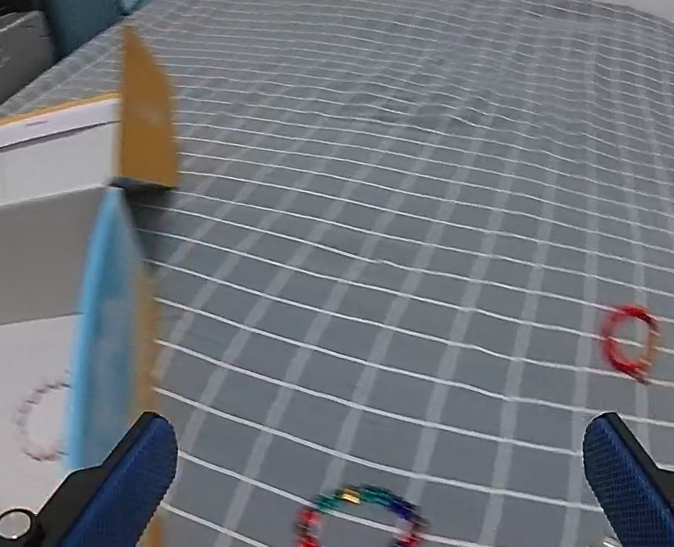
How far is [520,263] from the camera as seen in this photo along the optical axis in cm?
43.2

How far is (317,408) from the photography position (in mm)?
330

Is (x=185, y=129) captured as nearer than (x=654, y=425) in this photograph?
No

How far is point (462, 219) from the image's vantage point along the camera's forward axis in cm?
48.3

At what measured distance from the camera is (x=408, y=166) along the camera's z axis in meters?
0.556

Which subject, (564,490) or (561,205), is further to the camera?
(561,205)

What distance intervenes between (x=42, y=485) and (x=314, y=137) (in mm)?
485

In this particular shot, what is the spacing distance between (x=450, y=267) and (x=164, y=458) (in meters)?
0.357

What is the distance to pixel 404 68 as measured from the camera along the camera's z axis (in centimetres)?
76.8

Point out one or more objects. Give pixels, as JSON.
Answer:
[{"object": "thin red bracelet", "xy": [627, 339]}, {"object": "multicoloured bead bracelet", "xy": [360, 528]}]

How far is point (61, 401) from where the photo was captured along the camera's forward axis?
0.333m

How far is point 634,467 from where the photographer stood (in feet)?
0.259

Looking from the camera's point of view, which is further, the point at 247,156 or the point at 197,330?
the point at 247,156

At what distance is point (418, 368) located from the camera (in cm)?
35.1

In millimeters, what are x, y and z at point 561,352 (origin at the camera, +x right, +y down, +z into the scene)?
(170, 60, 355)

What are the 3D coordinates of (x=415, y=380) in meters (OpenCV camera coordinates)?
(0.054, 0.075, 0.343)

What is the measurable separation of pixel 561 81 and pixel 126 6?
1.015 m

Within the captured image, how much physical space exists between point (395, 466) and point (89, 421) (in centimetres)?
18.3
